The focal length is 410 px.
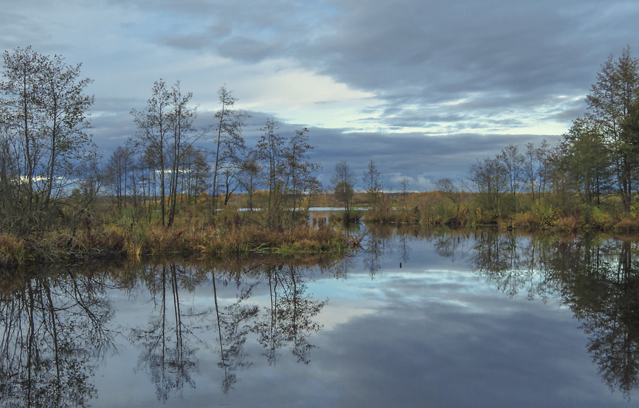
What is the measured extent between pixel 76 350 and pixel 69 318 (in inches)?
67.6

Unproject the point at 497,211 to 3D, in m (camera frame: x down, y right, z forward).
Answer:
(0.61, 14.06, 32.69)

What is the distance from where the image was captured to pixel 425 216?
3438cm

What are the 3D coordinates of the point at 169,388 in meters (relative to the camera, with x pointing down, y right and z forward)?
(1.84, -1.49, 4.12)

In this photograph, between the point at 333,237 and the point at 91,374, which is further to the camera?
the point at 333,237

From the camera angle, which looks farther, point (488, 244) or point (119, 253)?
point (488, 244)

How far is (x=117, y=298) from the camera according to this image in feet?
26.5

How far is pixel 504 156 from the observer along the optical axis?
37.0 metres

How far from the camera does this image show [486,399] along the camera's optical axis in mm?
3830

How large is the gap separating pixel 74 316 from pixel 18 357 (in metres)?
1.93

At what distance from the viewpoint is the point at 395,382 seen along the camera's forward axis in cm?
420

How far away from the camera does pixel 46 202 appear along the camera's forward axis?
12539 millimetres

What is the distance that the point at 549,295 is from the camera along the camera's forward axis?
8.25m

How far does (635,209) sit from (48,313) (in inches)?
1184

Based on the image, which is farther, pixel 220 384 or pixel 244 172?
pixel 244 172

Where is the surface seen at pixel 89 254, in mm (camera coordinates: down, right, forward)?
(1504, -6865, 12375)

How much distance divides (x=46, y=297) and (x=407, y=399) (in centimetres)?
742

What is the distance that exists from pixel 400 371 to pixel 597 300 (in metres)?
5.26

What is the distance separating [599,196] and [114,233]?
29.9 m

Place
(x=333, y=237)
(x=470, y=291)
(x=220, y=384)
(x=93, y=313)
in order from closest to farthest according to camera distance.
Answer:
1. (x=220, y=384)
2. (x=93, y=313)
3. (x=470, y=291)
4. (x=333, y=237)

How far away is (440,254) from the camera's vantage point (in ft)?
50.6

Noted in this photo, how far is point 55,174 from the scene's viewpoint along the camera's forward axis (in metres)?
13.7

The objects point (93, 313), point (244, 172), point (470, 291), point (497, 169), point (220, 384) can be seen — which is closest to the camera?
point (220, 384)
